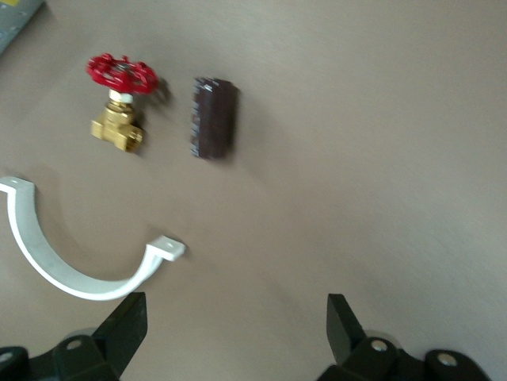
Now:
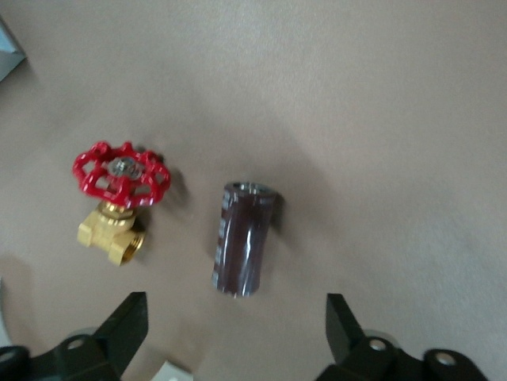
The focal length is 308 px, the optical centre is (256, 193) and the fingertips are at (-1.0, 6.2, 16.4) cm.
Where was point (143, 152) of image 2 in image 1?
[137, 62]
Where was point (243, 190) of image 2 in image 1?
[208, 80]
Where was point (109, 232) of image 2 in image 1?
[115, 123]
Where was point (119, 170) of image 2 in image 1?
[119, 69]
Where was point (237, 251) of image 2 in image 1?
[208, 124]
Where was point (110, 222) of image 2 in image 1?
[115, 114]
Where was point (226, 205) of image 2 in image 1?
[196, 90]
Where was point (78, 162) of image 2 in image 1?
[90, 64]
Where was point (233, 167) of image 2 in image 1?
[202, 72]
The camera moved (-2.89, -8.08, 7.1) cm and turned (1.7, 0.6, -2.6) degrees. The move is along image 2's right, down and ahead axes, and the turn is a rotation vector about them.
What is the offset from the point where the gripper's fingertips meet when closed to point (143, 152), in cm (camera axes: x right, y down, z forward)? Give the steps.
Same point in image 1: (137, 62)
Lens distortion: small
Corrected for the turn = (137, 62) rotated by (-1.7, -0.6, 2.6) degrees = (141, 67)
Parallax in y = 67 - 152 = -85 px
Pixels from centre = 67 - 193 = -126 px
Depth = (focal length · move down - pixels from centre · move ahead) / parallax = (308 · (-8.08) - (-126) · 7.1) / (-85) = (-2488.64 - (-894.6)) / (-85) = -1594.04 / (-85) = 18.8 cm
Right of the camera = (x - centre x) · depth / focal length = (143 - 256) · 18.8 / 308 = -6.9 cm
Down from the camera = (y - centre y) · depth / focal length = (152 - 193) · 18.8 / 308 = -2.5 cm
From the fingertips = (right, down, depth) - fingertips = (-6.9, -2.5, 18.8) - (-1.0, 6.2, 16.4) = (-5.9, -8.7, 2.4) cm
Between the fingers? no
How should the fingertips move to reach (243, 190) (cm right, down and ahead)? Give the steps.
Same point in image 1: (208, 80)
Lens distortion: small
Corrected for the turn = (208, 80) rotated by (-1.7, -0.6, 2.6) degrees = (210, 88)
Parallax in y = 88 - 190 = -102 px
Pixels from centre = 88 - 193 = -105 px
Depth = (focal length · move down - pixels from centre · move ahead) / parallax = (308 · (-8.08) - (-105) · 7.1) / (-102) = (-2488.64 - (-745.5)) / (-102) = -1743.14 / (-102) = 17.1 cm
Right of the camera = (x - centre x) · depth / focal length = (243 - 256) · 17.1 / 308 = -0.7 cm
Down from the camera = (y - centre y) · depth / focal length = (190 - 193) · 17.1 / 308 = -0.2 cm
From the fingertips = (right, down, depth) - fingertips = (-0.7, -0.2, 17.1) - (-1.0, 6.2, 16.4) = (0.3, -6.4, 0.7) cm
Between the fingers? no
